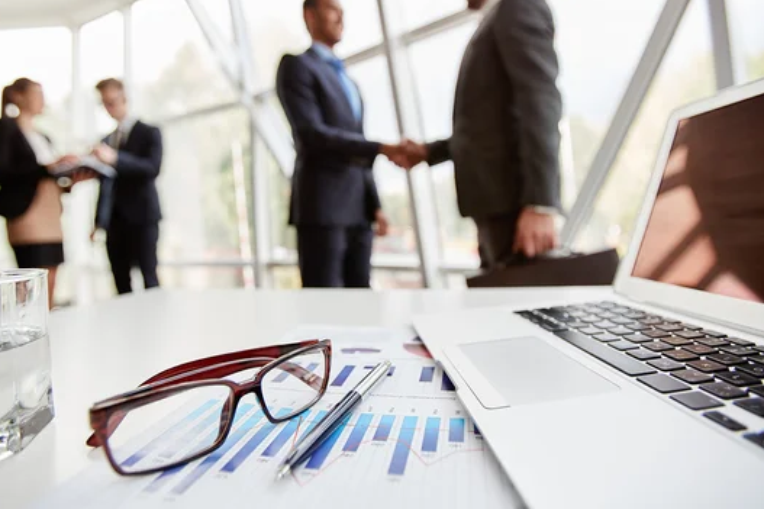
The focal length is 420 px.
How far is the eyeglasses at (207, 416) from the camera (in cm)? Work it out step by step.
Opposite edges: (99, 445), (331, 347)
Actual size across the line of sight: about 20.4 cm
Size in the image = sqrt((331 - 99)^2 + (445 - 347)^2) = 252 px
Distance from the camera = focal length * actual size / size in the image = 420 * 20.4 / 252 = 34.0 cm
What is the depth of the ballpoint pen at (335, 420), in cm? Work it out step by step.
Opposite edges: (390, 361), (277, 475)
Actual size across the line of sight: about 12.0 cm
Size in the image = sqrt((390 - 277)^2 + (475 - 361)^2) = 161 px
Distance from the camera = focal length * actual size / size in the image = 420 * 12.0 / 161 = 31.3 cm
